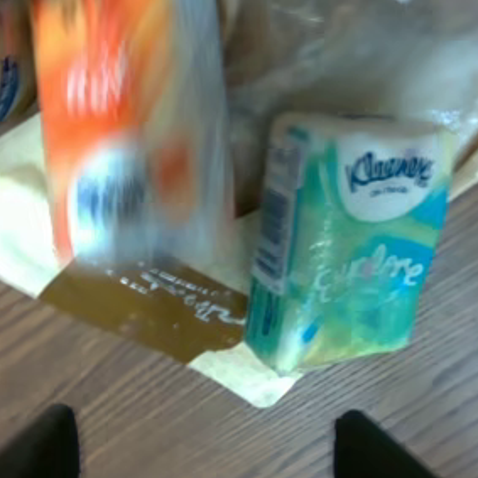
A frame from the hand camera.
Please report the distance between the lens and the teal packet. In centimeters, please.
14.3 cm.

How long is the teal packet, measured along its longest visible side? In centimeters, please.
7.2 cm.

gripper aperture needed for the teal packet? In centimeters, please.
5.0 cm.

